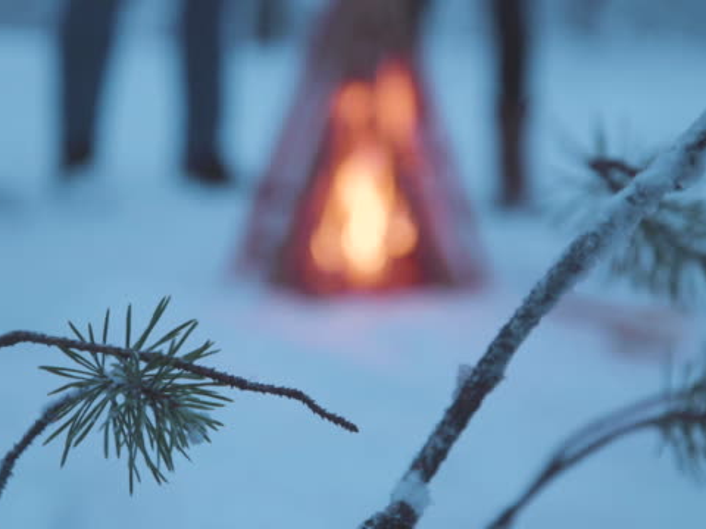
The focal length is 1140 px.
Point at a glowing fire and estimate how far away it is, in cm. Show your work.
Location: (368, 181)
Opposite edges: (353, 284), (383, 66)
Size in pixels = sqrt((383 - 353)^2 + (284 - 66)^2) = 220 px
Actual size ≈ 48.7 cm
Depth = focal length * actual size / size in pixels = 1140 * 48.7 / 220 = 252.4 cm
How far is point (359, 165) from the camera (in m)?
2.533
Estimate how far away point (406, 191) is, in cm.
256.7
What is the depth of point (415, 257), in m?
2.597
